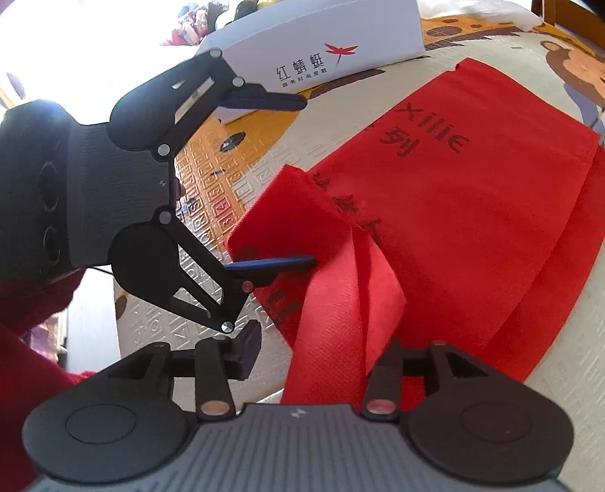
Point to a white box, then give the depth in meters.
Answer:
[321,42], 0.253 meters

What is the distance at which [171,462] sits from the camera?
0.113 feet

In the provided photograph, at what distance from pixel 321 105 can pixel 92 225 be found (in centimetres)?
26.1

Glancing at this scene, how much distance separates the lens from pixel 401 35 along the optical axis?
0.24 metres

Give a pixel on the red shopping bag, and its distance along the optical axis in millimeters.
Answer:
(446, 235), 159 millimeters

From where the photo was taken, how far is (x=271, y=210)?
0.615 feet

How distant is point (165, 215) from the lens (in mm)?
144

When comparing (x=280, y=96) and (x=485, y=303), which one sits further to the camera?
(x=280, y=96)

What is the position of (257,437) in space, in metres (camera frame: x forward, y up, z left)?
(0.044, -0.033, 0.007)

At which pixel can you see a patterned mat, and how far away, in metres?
(235, 178), 0.271 metres

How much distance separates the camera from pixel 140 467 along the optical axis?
0.102 ft

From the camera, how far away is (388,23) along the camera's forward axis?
232 millimetres

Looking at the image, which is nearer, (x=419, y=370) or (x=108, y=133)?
(x=419, y=370)

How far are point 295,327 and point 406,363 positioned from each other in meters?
0.09

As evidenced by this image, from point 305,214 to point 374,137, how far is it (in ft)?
0.32

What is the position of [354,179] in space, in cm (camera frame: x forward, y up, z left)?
(20.2, 5.8, -4.2)

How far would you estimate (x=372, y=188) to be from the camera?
194mm

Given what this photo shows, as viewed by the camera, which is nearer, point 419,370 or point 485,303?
point 419,370

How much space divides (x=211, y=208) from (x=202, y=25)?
8.747 feet

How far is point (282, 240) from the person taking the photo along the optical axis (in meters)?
0.19
